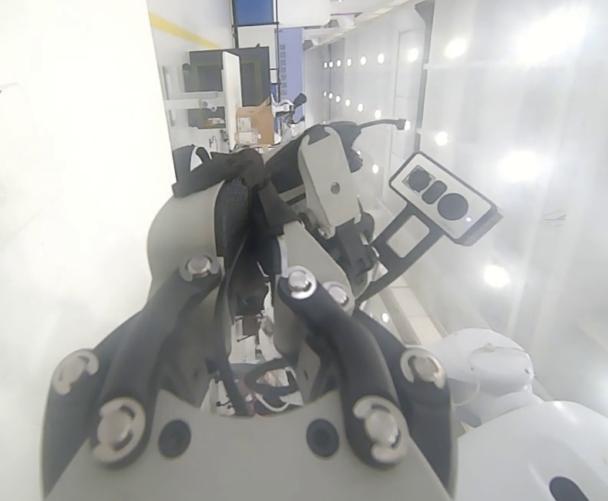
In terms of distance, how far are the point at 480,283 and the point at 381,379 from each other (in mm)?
5753

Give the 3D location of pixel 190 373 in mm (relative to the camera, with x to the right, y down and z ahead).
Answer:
(-29, 30, 89)

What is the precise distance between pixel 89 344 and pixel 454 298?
590.8 centimetres

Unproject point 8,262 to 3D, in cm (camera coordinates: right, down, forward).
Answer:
(-24.2, 0.9, 25.4)

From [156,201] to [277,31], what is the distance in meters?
6.203

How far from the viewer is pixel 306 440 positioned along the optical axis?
0.222 ft

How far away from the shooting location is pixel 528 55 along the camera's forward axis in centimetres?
413.7

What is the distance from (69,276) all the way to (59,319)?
4.3 cm

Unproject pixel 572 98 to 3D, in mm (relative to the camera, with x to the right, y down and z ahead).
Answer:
(2811, -1677, 3856)

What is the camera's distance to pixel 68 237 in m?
0.333

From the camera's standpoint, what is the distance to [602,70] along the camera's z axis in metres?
3.590

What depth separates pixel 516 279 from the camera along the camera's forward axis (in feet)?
15.901

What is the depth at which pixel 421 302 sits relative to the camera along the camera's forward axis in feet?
20.181

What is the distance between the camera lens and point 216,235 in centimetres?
11.3

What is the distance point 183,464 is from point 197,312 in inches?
1.37

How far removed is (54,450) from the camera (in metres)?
0.065

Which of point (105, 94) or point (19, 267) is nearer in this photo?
point (19, 267)

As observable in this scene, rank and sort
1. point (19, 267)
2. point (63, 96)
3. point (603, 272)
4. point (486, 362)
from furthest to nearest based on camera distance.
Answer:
point (603, 272), point (486, 362), point (63, 96), point (19, 267)

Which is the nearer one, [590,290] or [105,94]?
[105,94]

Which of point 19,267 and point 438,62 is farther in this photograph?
point 438,62

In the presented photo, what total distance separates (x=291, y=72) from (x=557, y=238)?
446.5 centimetres

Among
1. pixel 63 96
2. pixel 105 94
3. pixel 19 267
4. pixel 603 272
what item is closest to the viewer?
pixel 19 267

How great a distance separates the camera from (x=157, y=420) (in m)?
0.067
